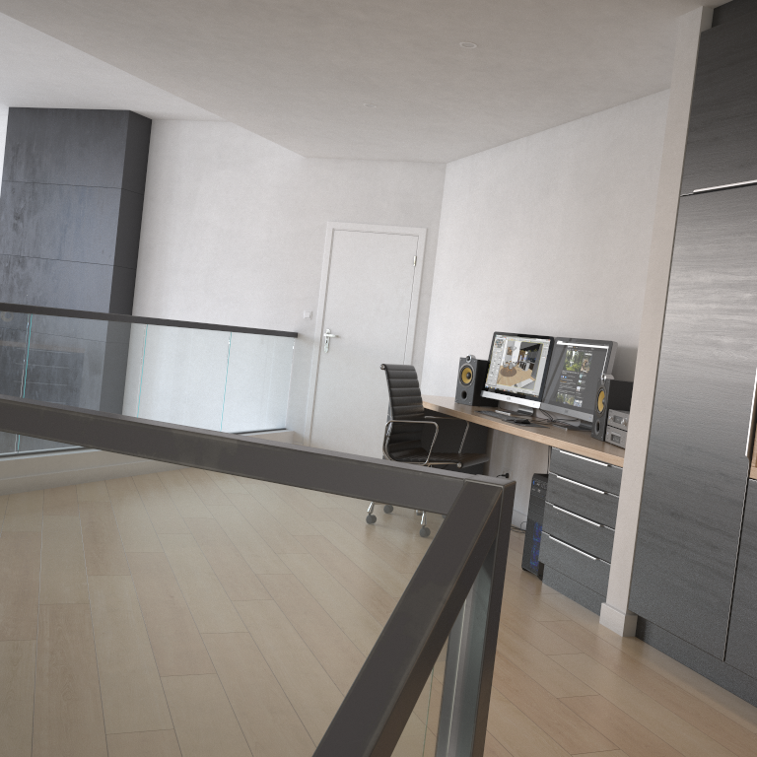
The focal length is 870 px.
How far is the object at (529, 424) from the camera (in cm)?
510.0
